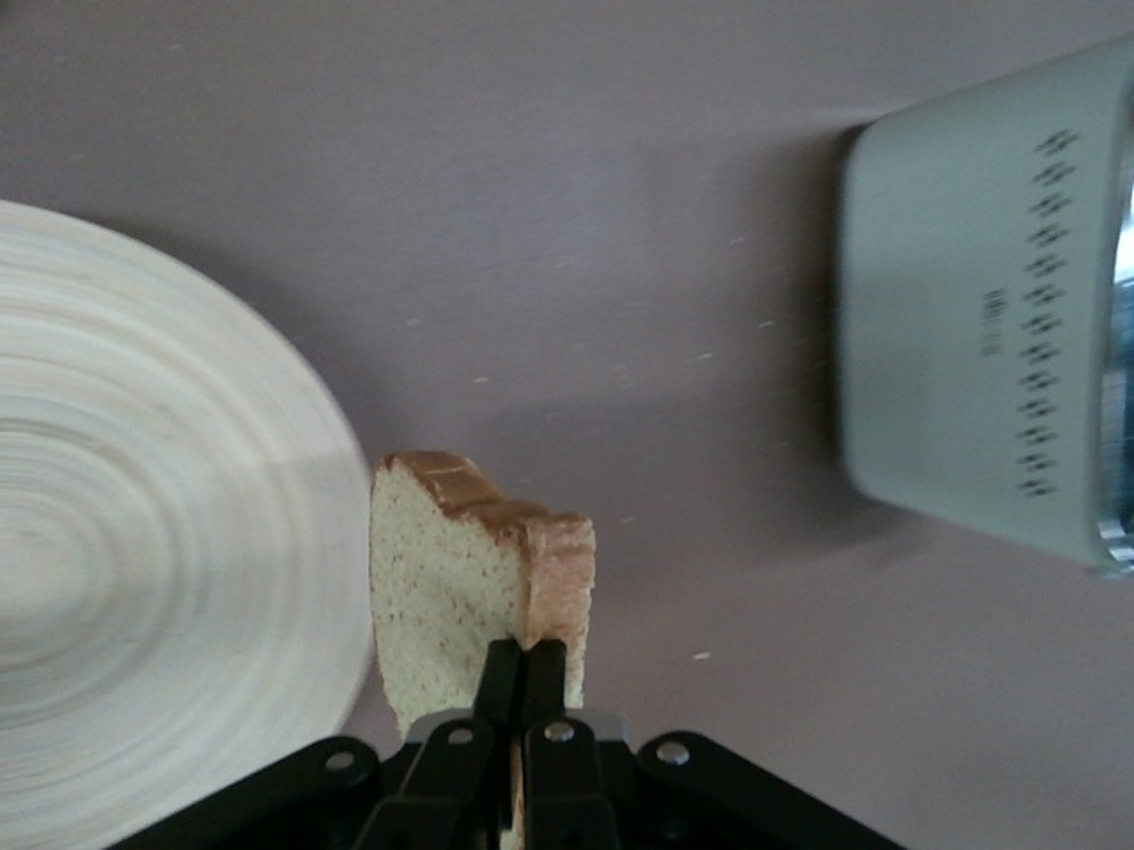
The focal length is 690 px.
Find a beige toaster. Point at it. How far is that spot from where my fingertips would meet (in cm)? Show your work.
Where the fingertips would meet: pixel (526, 677), depth ≈ 16.4 cm
Beige toaster: pixel (984, 355), depth ≈ 34.3 cm
Ahead = object depth - fingertip depth = 34.3 - 16.4 = 17.9 cm
Right of the fingertips ≈ 21.9 cm
Down from the fingertips ≈ -9.6 cm
Distance = √(ahead² + right² + down²) = √(17.9² + 21.9² + (-9.6)²) = 29.9 cm
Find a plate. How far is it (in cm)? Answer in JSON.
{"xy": [142, 549], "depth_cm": 30.2}
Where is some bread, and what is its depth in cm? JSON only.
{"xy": [465, 581], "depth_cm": 15.9}
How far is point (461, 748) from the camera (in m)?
0.113
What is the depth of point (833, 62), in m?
0.417
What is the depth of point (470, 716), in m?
0.125
